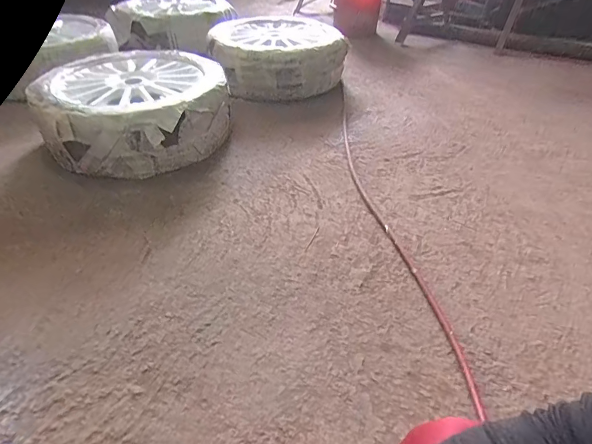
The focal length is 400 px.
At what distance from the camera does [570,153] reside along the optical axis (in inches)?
51.95

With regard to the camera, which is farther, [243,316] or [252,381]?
[243,316]

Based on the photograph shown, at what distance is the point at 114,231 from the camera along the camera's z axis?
98.1 cm

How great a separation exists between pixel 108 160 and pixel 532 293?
1098 millimetres

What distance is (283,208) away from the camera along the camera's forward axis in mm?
1062

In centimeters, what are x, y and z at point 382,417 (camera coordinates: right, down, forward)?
(13.6, 30.6, 62.6)

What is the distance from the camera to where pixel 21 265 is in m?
0.882

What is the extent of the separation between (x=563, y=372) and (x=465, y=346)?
0.161 meters

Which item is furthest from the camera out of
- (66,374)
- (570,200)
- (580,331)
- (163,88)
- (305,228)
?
(163,88)

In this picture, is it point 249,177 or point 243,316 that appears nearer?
point 243,316

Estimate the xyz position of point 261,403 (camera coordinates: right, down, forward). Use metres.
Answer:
(-0.055, 0.291, 0.642)

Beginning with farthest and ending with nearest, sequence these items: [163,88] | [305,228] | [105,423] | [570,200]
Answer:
[163,88] → [570,200] → [305,228] → [105,423]

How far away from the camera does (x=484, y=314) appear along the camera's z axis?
2.596ft

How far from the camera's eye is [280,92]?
176.0 cm

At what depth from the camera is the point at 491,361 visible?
0.711 meters

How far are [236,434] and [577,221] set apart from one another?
97.4cm

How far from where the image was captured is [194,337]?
0.740 metres

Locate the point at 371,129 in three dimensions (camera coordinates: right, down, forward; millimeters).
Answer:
(281, -344, 1474)

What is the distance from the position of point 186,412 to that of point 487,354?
53.1cm

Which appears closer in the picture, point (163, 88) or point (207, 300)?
point (207, 300)

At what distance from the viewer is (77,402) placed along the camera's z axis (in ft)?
2.109

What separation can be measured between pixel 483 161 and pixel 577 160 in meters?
0.299

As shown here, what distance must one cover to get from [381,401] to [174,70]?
3.913ft
